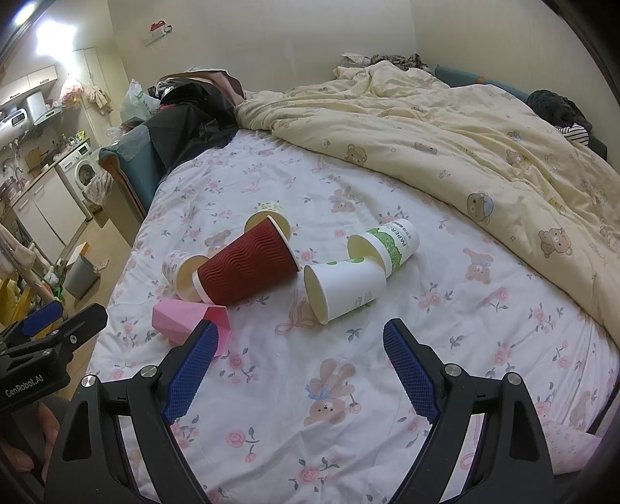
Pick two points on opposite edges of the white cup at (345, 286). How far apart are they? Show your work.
Actual span ~ 5.5 cm
Opposite edges: (340, 261), (351, 310)
Apparent span = sqrt((351 - 340)**2 + (310 - 261)**2) = 50 px
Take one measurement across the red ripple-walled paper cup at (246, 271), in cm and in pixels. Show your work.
Actual span ~ 7.1 cm
Opposite edges: (228, 245), (259, 291)
Apparent span = sqrt((259 - 228)**2 + (291 - 245)**2) = 55 px
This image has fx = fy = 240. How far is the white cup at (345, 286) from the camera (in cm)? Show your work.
Distance = focal length * actual span / apparent span = 240 * 5.5 / 50 = 26.4 cm
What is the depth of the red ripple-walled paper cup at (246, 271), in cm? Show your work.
Distance = focal length * actual span / apparent span = 240 * 7.1 / 55 = 31.0 cm
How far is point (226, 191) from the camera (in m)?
0.524
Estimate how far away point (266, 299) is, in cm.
31.7
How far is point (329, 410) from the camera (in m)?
0.202
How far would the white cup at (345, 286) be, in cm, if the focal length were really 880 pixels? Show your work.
Distance = focal length * actual span / apparent span = 880 * 5.5 / 50 = 96.8 cm
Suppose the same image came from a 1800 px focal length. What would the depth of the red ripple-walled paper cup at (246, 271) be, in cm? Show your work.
Distance = focal length * actual span / apparent span = 1800 * 7.1 / 55 = 232.4 cm
